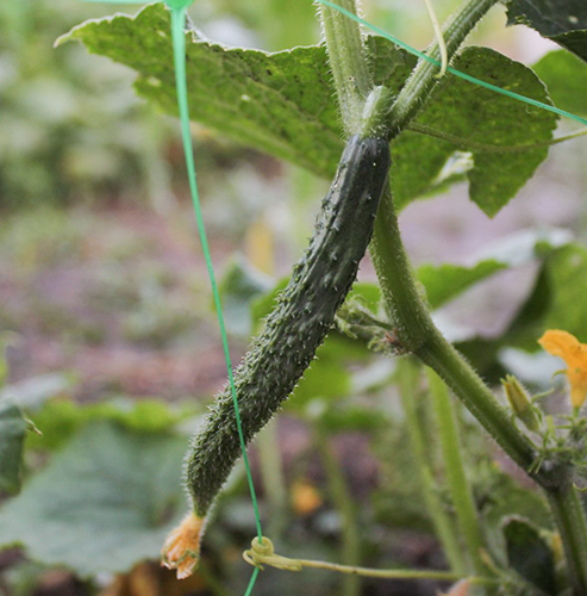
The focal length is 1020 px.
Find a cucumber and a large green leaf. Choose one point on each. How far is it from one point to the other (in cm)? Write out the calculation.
Cucumber: pixel (293, 317), depth ≈ 26.5 cm
Large green leaf: pixel (308, 105), depth ≈ 34.1 cm
Difference across the image ≈ 7.0 cm
Depth difference = 34.1 - 26.5 = 7.6 cm
Straight-line distance = √(difference across the image² + depth difference²) = √(7.0² + 7.6²) = 10.3 cm
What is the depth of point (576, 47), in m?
0.288
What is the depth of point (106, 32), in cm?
34.1
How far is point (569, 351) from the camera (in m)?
0.316
